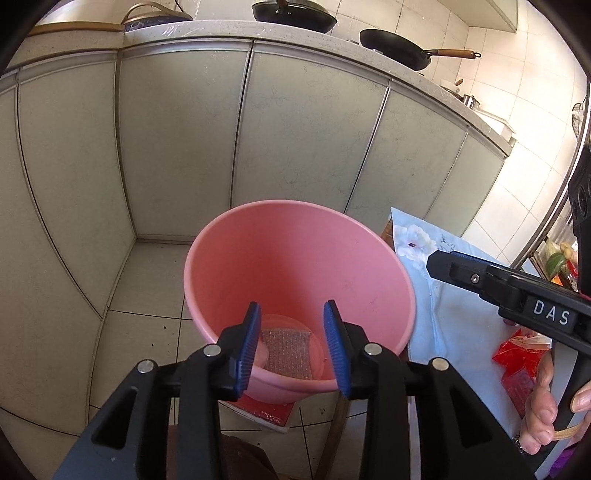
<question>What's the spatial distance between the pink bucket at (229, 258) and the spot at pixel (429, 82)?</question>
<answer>748 mm.</answer>
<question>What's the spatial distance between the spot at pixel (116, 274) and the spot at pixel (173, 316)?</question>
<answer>266 mm.</answer>
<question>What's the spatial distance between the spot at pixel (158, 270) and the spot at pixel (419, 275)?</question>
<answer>775 mm.</answer>
